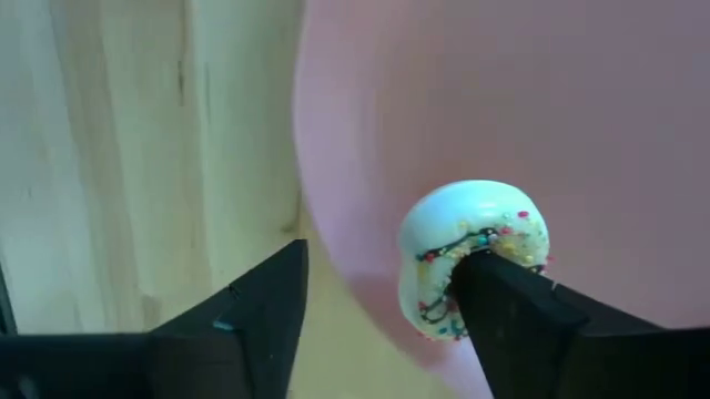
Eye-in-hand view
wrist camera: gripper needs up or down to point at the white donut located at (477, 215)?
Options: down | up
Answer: up
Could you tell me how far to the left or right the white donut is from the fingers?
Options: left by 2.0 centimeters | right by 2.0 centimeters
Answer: right by 2.0 centimeters
